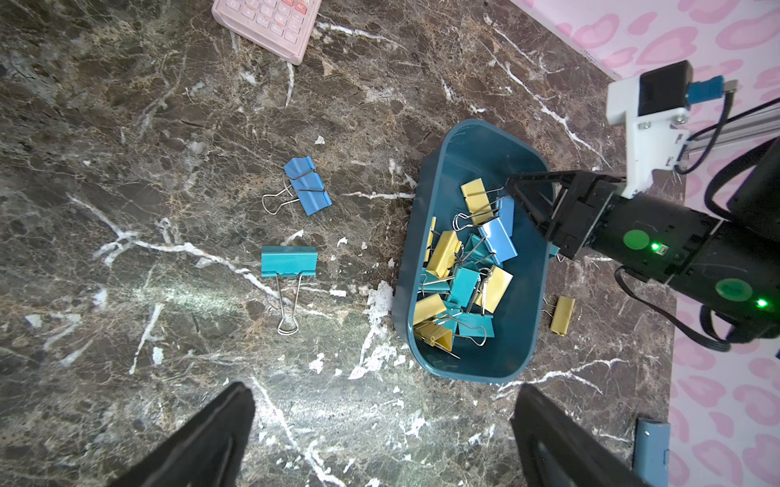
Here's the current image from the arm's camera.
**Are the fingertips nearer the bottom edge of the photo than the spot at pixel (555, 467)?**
No.

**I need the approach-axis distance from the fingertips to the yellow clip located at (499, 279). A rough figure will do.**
218 millimetres.

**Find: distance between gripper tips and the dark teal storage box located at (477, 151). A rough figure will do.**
301 millimetres.

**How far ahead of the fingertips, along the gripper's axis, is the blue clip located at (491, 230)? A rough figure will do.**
238 millimetres.

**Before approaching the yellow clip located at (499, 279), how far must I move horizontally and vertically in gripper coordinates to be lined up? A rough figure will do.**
Right by 146 millimetres, down by 101 millimetres.

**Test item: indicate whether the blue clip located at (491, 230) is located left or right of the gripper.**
Right.

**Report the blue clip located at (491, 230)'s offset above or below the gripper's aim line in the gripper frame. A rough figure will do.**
Down by 48 millimetres.

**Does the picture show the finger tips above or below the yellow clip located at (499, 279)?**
Below.

